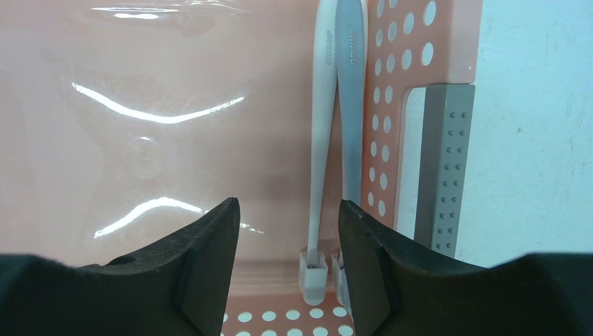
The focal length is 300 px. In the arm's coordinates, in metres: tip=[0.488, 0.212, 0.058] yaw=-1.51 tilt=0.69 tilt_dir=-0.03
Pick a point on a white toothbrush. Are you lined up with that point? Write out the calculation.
White toothbrush: at (314, 269)
Where the gripper would land if lowered straight down: (284, 184)
Offset right in the image ≈ 0.017 m
Offset up in the image ≈ -0.050 m
Image right, in the arm's axes = (cos(yaw), sin(yaw)) = (cos(-1.51), sin(-1.51)) = (0.061, -0.998)
Image up, in the arm's axes = (-sin(yaw), cos(yaw)) = (0.998, 0.061)
Move = offset right × image right + offset up × image up = 0.017 × (0.061, -0.998) + (-0.050) × (0.998, 0.061) = (-0.049, -0.020) m
New position = tip + move = (0.488, 0.212) + (-0.049, -0.020) = (0.439, 0.192) m
Length of the move = √((-0.049)² + (-0.020)²) = 0.053 m
Lined up (within 0.02 m)? 0.053 ≥ 0.02, so no
